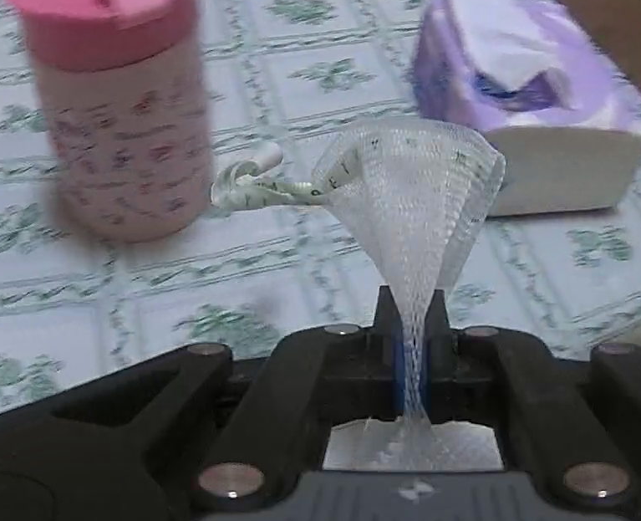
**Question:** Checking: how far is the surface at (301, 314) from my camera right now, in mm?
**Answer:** Approx. 289 millimetres

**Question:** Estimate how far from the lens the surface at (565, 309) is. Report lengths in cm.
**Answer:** Approx. 29.6 centimetres

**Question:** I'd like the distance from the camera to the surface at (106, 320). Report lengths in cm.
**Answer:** Approx. 28.0 centimetres

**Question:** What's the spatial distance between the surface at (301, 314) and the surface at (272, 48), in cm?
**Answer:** Approx. 20.7 centimetres

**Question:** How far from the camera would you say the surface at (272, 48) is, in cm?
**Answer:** Approx. 40.8 centimetres

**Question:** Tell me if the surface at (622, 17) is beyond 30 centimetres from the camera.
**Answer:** Yes

